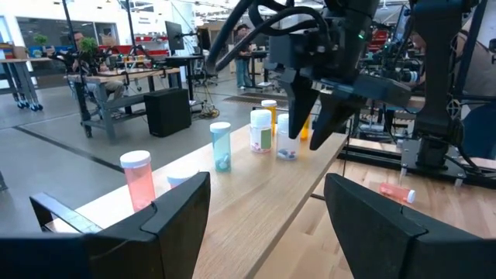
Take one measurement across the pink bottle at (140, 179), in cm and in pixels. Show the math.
Actual span ≈ 2.3 cm
Edges: (127, 183), (151, 176)
Apparent span = √((151 − 127)² + (183 − 176)²) = 25 px
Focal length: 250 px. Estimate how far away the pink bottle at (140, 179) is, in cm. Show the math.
Depth = focal length × actual span ÷ apparent span = 250 × 2.3 ÷ 25 = 23.0 cm
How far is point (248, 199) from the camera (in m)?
0.273
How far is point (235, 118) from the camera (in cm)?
387.3
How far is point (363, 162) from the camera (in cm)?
67.0
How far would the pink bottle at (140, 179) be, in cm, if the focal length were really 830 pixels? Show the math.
Depth = focal length × actual span ÷ apparent span = 830 × 2.3 ÷ 25 = 76.4 cm
